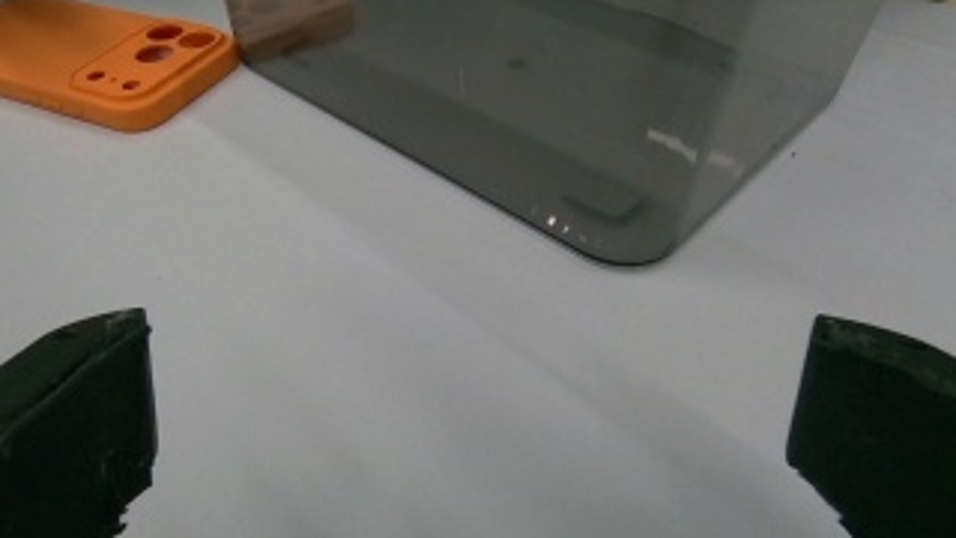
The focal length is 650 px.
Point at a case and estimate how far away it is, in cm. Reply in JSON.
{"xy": [82, 55], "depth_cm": 29.4}
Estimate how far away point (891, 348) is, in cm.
7.4
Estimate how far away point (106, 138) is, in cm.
27.0
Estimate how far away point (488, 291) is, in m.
0.199
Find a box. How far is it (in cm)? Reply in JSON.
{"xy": [551, 64], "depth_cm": 17.3}
